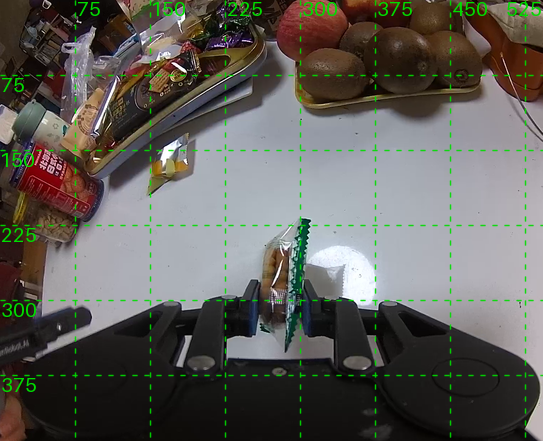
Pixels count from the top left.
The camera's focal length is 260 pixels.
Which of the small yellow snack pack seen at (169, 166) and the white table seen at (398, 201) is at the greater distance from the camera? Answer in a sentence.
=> The small yellow snack pack is the more distant one.
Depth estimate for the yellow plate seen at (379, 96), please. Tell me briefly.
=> 20.1 cm or so.
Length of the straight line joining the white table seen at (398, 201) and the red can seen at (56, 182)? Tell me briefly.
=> Around 41.4 cm, point to point.
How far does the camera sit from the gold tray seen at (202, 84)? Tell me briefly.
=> 24.7 cm.
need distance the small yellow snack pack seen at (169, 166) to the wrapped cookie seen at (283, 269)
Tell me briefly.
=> About 21.2 cm apart.
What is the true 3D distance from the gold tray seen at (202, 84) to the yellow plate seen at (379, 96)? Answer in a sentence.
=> I'd say 17.4 cm.
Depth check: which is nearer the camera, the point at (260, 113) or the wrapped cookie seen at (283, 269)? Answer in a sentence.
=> The wrapped cookie seen at (283, 269) is the nearer one.
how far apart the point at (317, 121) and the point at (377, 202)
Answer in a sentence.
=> They're about 9.8 cm apart.
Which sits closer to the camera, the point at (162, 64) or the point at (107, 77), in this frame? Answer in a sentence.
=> The point at (162, 64) is closer.
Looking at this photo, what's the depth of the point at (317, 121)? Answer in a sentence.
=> It's roughly 23.5 cm from the lens.
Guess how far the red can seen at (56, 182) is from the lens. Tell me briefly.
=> Roughly 28.4 cm from the viewpoint.
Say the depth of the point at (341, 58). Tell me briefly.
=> Close to 19.0 cm.
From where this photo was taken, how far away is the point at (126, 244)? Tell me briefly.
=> About 29.2 cm.
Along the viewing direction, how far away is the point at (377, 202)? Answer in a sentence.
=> The camera is 18.8 cm from the point at (377, 202).
